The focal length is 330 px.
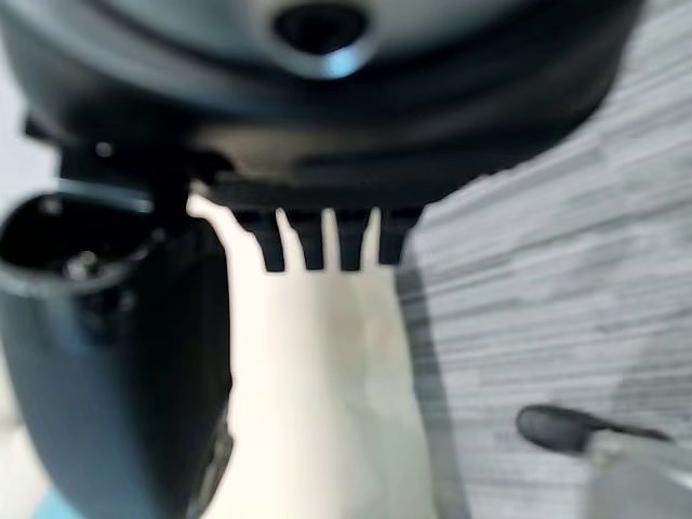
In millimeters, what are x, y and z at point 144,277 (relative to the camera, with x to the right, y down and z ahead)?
(-43, 1, 69)

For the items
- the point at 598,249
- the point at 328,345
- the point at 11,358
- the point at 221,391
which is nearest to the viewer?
the point at 11,358

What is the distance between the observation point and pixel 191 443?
0.097 m

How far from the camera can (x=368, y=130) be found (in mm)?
55

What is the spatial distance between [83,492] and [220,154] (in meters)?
0.095

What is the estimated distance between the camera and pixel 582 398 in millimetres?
520

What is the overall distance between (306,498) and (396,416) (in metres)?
0.207

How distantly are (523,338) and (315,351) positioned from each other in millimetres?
397

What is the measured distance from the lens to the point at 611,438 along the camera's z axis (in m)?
0.484

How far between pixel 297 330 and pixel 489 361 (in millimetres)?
400

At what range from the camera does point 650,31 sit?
54.5cm

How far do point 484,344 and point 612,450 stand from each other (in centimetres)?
23.0

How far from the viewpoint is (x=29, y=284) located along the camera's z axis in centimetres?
6.1

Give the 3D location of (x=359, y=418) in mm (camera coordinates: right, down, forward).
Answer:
(19, 200, 439)

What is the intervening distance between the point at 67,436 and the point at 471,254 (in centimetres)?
67.3

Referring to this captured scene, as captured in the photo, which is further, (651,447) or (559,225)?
(559,225)

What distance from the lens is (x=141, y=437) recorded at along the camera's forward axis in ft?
0.263

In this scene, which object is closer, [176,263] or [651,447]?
[176,263]

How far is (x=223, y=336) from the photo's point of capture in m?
0.103

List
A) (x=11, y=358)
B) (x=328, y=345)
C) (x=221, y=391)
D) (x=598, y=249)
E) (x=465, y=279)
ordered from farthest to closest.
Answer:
(x=465, y=279) → (x=598, y=249) → (x=328, y=345) → (x=221, y=391) → (x=11, y=358)

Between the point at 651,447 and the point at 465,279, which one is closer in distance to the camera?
the point at 651,447

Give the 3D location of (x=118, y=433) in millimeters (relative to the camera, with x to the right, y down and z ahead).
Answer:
(-54, 39, 77)

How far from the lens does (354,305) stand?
496mm
